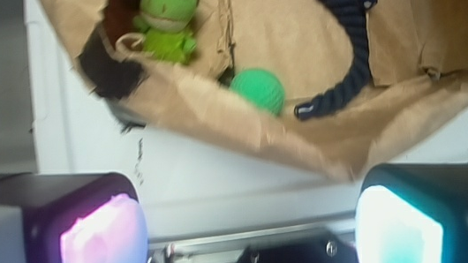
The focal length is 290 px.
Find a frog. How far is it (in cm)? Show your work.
Pixel: (169, 7)
Endpoints: (133, 23), (189, 25)
Size in the image = sqrt((189 - 133)**2 + (25 - 23)**2) = 56 px
Physical size ~ 4.0 cm
Depth = focal length * physical size / size in the image = 290 * 4.0 / 56 = 20.7 cm
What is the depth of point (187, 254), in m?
0.229
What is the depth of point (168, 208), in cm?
23.1
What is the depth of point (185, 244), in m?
0.230
